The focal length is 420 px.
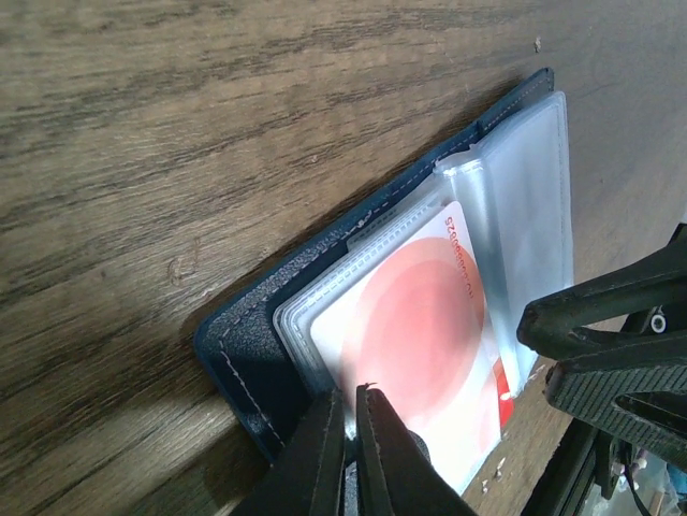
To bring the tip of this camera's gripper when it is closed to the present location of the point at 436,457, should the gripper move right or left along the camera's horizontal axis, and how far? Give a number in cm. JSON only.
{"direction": "right", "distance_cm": 2.5}

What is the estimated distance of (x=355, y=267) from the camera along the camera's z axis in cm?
9.1

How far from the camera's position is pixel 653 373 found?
0.098 m

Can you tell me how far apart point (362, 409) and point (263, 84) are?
6.5 cm

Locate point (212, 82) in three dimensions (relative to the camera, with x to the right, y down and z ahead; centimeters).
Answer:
(-2.4, -3.1, 7.3)

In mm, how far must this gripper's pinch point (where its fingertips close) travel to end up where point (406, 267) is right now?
36

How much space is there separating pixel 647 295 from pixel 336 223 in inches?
3.60

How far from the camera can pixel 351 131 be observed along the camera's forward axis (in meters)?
0.098

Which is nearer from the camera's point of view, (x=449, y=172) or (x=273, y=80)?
(x=273, y=80)

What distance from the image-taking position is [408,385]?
10.7cm

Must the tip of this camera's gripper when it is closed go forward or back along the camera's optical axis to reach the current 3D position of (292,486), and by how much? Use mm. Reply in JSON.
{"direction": "back", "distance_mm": 39}

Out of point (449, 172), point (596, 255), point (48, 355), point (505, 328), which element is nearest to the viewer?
point (48, 355)

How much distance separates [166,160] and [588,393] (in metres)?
0.110

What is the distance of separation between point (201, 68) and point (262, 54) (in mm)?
13

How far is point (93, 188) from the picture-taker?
62mm

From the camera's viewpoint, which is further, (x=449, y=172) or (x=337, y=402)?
(x=449, y=172)

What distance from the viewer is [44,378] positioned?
61 millimetres

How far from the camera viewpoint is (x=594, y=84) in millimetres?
215

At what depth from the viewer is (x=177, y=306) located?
7.4 centimetres

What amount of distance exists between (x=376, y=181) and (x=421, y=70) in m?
0.035

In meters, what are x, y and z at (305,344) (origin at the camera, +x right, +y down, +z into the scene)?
(-0.009, 0.017, 0.086)

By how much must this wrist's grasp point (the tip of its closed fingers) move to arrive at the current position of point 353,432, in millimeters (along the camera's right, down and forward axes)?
(1, 5, 2)

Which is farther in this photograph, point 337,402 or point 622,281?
point 622,281

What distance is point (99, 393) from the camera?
0.067m

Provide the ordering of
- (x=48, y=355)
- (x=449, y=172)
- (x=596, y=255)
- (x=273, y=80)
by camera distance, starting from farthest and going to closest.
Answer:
1. (x=596, y=255)
2. (x=449, y=172)
3. (x=273, y=80)
4. (x=48, y=355)

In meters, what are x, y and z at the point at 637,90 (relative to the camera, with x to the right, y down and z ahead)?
(0.191, -0.112, 0.274)

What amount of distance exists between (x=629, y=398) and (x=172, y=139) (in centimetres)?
12.5
